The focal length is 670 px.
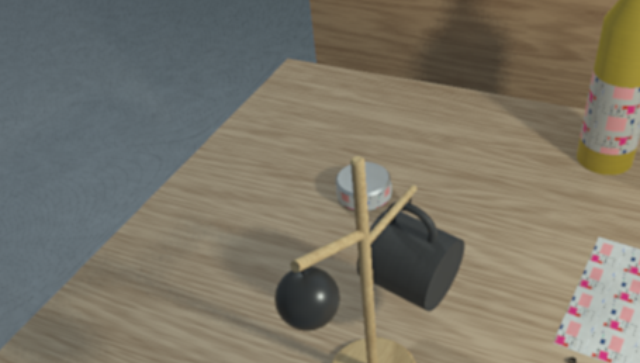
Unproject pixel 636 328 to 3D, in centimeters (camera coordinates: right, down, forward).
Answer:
(39.2, 18.1, 79.1)

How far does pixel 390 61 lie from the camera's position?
1.47 m

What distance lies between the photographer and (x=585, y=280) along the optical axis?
0.86 metres

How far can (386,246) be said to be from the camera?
2.377ft

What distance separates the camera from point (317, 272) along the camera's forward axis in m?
0.57

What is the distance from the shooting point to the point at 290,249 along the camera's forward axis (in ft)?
3.16

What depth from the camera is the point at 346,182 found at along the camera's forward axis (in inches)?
40.03

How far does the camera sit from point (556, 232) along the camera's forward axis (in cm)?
93.7

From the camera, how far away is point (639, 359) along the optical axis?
756 mm

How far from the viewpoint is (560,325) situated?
2.648 ft

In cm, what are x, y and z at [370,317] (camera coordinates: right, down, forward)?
(5.4, 14.3, 70.0)
